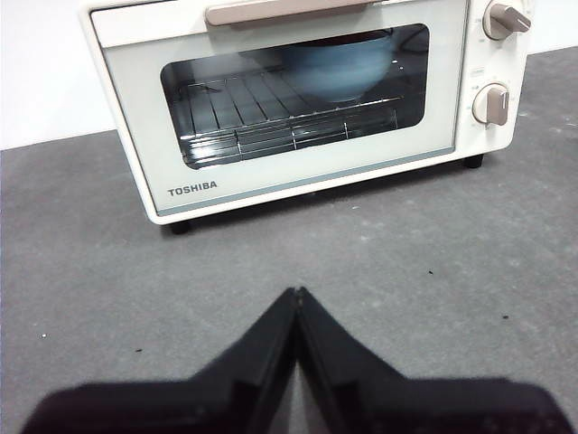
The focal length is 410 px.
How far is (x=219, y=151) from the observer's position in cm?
35.5

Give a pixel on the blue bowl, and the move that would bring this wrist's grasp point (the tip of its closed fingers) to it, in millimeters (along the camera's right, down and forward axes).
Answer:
[336,68], offset (33, -154, 220)

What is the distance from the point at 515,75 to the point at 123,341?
1.314ft

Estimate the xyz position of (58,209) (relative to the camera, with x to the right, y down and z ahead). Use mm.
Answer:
(-277, -10, 481)

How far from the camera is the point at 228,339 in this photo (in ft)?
0.924

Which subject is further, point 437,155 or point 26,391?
point 437,155

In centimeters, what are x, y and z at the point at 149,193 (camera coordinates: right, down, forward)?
(-12.7, -2.1, 35.7)

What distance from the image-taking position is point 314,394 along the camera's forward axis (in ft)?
0.307

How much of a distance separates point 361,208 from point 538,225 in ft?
0.503

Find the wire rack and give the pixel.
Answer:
[270,112]

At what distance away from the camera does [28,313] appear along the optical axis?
12.94 inches

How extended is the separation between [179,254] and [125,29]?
0.612 feet

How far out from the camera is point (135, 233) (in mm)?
414

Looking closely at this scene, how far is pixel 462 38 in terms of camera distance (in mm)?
353

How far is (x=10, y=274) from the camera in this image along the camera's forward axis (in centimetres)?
37.9

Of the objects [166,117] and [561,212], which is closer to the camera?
[166,117]

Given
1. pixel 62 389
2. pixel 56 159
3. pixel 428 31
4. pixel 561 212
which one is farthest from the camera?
pixel 56 159

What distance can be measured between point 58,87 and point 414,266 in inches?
25.54

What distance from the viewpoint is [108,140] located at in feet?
2.188
